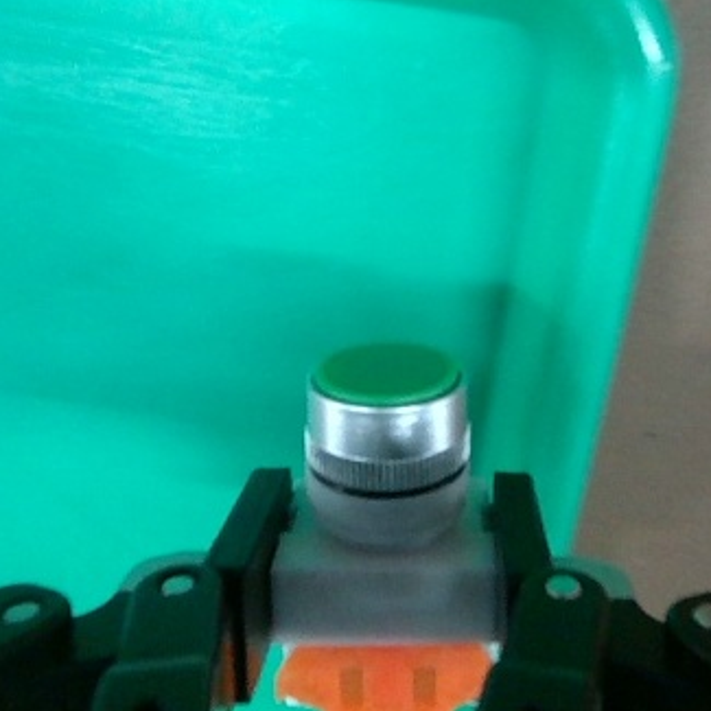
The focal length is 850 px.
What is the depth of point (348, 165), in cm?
18.0
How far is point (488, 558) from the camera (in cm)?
13.6
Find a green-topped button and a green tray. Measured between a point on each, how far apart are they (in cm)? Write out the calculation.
Green-topped button: pixel (377, 375), depth ≈ 14.7 cm
Green tray: pixel (114, 134), depth ≈ 18.1 cm
Offset in the image plane ≈ 7.5 cm
Depth offset = 18.1 − 14.7 = 3.4 cm
Total distance = √(offset in the image plane² + depth offset²) = √(7.5² + 3.4²) = 8.2 cm
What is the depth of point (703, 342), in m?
0.191
